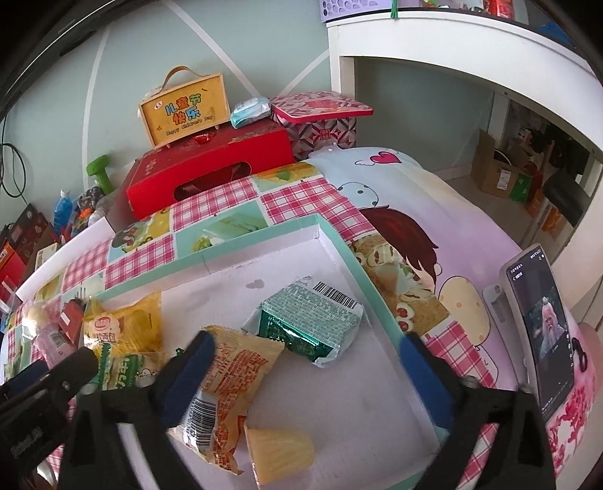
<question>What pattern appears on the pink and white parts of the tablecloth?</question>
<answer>The pink and white parts of the tablecloth have a checked pattern.</answer>
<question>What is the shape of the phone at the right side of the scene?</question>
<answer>A rectangle with rounded corners</answer>
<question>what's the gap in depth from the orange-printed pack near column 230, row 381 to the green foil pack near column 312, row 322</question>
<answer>Compared with the orange-printed pack near column 230, row 381, the green foil pack near column 312, row 322 is farther from the lens by 0.9 in.</answer>
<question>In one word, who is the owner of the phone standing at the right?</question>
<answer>Unknown</answer>
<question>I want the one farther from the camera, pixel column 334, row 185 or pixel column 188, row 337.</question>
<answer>Seen from the camera, of pixel column 334, row 185 and pixel column 188, row 337 the further one is pixel column 334, row 185.</answer>
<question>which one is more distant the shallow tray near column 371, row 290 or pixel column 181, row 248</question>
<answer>Seen from the camera, of the shallow tray near column 371, row 290 and pixel column 181, row 248 the further one is pixel column 181, row 248.</answer>
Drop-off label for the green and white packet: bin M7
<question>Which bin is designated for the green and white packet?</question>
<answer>The green and white packet is designated for bin M7.</answer>
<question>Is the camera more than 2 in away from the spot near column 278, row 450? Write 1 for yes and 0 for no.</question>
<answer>1</answer>
